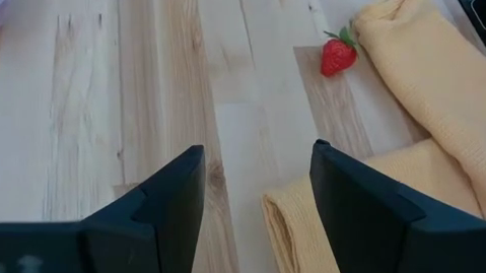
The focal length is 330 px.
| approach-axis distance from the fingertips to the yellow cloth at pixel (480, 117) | 17.8 cm. |
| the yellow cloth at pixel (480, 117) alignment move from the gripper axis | Right 22.1 cm, down 5.9 cm. |
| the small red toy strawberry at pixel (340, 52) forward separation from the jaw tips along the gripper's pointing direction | 20.0 cm. |
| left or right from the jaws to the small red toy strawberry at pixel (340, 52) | Right. |
